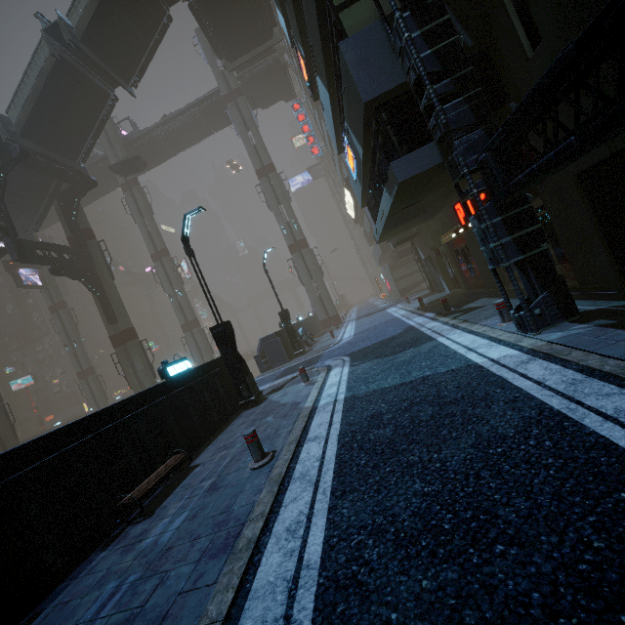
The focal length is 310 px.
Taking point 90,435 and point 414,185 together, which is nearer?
point 90,435

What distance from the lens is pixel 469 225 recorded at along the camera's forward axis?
10.1 metres

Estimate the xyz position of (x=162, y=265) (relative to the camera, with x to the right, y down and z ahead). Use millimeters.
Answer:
(-17494, -5527, 36469)

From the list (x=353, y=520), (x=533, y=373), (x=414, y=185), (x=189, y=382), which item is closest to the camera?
(x=353, y=520)

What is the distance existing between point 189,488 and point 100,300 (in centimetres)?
2483

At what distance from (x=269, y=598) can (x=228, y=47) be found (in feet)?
117

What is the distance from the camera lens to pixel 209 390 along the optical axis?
9.71m

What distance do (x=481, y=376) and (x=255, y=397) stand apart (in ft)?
23.7

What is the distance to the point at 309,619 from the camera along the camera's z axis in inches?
91.4

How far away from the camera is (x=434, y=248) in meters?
18.2

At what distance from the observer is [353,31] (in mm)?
7590

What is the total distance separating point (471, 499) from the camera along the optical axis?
9.12 feet

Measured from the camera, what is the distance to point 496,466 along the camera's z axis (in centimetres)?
305

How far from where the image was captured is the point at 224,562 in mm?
3350

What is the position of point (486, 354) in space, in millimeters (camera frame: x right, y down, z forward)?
(3397, 828, 6090)

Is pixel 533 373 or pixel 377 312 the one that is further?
pixel 377 312

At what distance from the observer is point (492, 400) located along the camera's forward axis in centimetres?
429

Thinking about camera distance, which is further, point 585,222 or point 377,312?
point 377,312

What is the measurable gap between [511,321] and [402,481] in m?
5.60

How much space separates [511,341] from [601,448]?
12.5 ft

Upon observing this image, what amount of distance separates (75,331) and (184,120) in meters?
29.1

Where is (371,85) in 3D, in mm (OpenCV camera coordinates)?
(1347, -5177, 7125)

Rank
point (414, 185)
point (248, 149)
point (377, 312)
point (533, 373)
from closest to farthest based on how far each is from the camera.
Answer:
1. point (533, 373)
2. point (414, 185)
3. point (377, 312)
4. point (248, 149)
